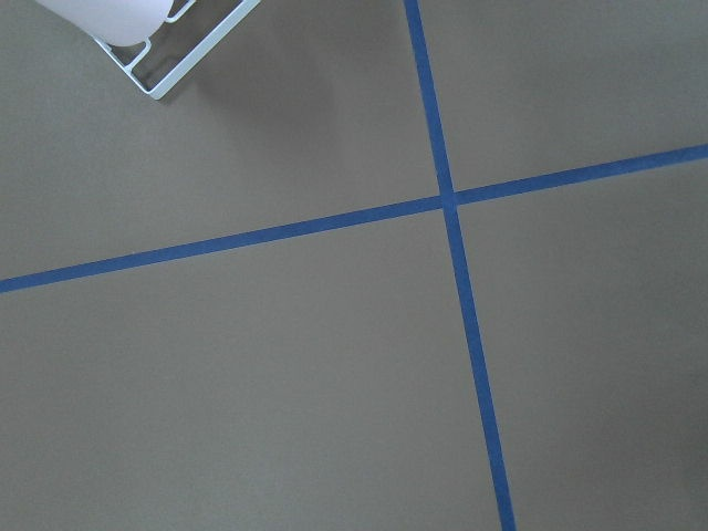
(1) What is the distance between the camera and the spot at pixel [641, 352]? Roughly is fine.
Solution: Approximately 0.36 meters.
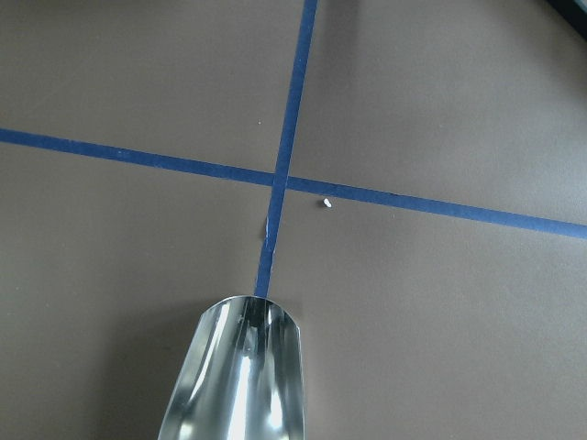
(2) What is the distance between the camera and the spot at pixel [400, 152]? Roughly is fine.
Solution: Approximately 0.32 meters.
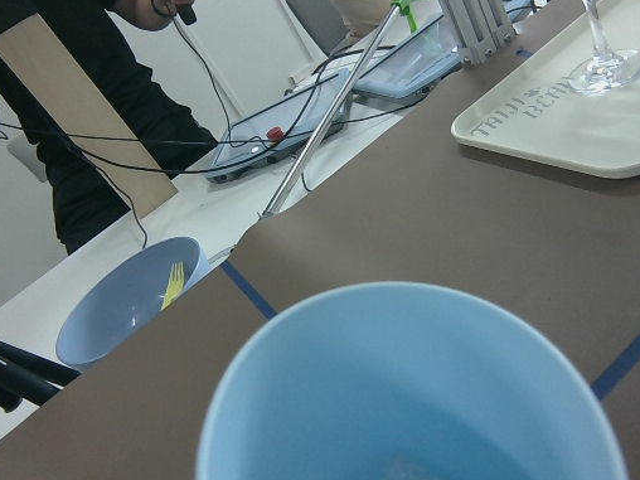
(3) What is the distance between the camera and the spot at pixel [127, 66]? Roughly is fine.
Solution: Approximately 1.54 meters.
